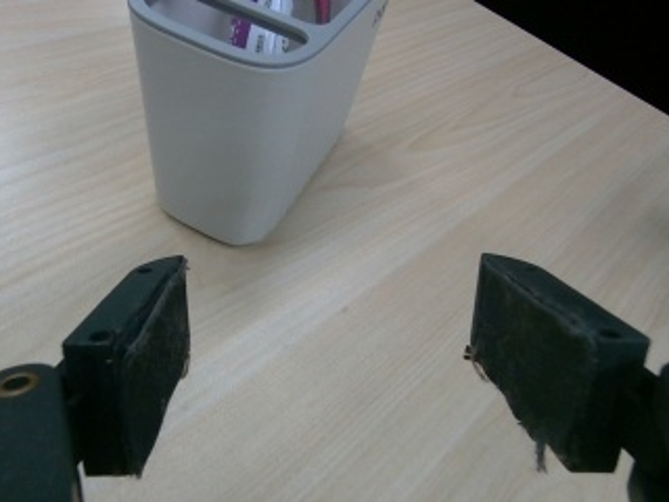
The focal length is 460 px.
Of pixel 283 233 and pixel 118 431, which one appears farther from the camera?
pixel 283 233

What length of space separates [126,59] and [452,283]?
277 millimetres

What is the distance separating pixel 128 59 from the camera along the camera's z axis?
12.64 inches

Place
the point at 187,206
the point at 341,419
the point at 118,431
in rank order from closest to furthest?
the point at 118,431 < the point at 341,419 < the point at 187,206

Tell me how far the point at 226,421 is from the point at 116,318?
13.2cm

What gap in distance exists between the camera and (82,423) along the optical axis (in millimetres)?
65

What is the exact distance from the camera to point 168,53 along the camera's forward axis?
165 mm

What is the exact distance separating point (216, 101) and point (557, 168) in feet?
0.937

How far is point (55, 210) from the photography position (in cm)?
22.8

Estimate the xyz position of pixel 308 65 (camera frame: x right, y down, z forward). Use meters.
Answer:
(-0.010, -0.070, 0.171)

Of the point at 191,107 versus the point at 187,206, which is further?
the point at 187,206

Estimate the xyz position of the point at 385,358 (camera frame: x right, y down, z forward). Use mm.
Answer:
(24, 53, 224)

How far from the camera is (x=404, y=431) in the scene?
0.672ft

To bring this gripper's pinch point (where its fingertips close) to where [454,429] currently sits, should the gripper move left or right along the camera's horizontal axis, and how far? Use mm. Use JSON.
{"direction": "right", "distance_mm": 54}

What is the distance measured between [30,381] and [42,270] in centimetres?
17.3

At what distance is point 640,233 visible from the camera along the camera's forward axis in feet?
1.100

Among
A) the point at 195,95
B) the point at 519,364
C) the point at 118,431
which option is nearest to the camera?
the point at 118,431

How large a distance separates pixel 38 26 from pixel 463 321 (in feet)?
1.191

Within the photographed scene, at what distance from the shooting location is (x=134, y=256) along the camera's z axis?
0.733 ft

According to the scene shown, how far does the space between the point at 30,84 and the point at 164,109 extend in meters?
0.166

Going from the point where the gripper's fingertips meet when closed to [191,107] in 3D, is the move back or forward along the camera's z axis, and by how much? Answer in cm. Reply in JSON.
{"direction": "forward", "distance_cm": 6.7}

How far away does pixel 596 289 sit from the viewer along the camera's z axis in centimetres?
29.0

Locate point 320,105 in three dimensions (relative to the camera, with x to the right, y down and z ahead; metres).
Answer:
(-0.007, -0.067, 0.211)

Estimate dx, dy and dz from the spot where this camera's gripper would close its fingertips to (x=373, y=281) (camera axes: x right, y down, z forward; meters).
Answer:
(0.020, 0.009, 0.138)

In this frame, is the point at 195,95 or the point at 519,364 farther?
the point at 195,95

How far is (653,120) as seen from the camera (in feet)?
1.476

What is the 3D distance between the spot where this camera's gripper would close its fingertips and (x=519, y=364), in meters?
0.045
